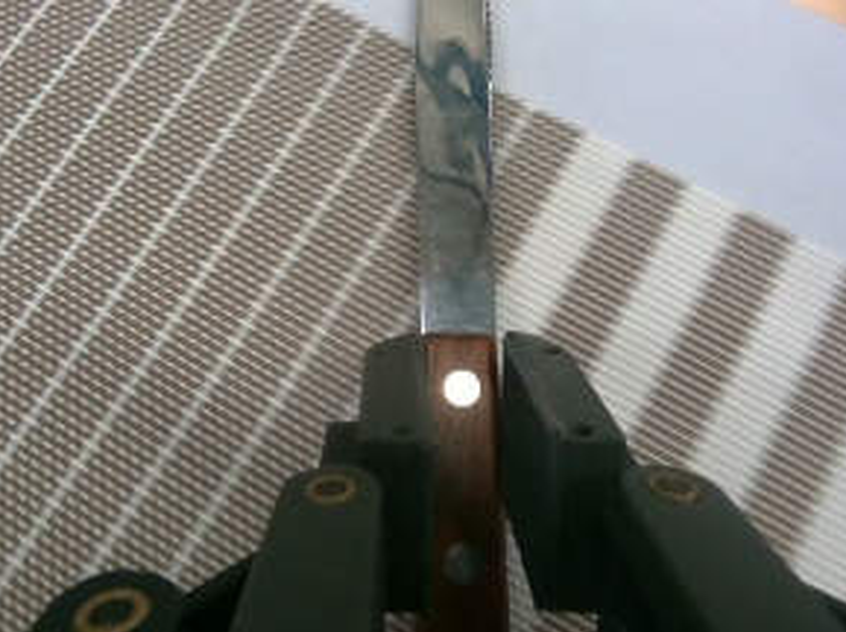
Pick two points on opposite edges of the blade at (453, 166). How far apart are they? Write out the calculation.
Physical size ~ 1.1 cm
Endpoints: (420, 167), (490, 166)
Size in pixels = sqrt((490 - 420)**2 + (167 - 166)**2) = 70 px
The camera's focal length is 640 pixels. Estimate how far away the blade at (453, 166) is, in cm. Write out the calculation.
Depth = focal length * physical size / size in pixels = 640 * 1.1 / 70 = 10.1 cm
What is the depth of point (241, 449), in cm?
11.4
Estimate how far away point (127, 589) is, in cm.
6.0
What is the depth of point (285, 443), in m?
0.114
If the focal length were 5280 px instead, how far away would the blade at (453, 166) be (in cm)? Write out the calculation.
Depth = focal length * physical size / size in pixels = 5280 * 1.1 / 70 = 83.0 cm
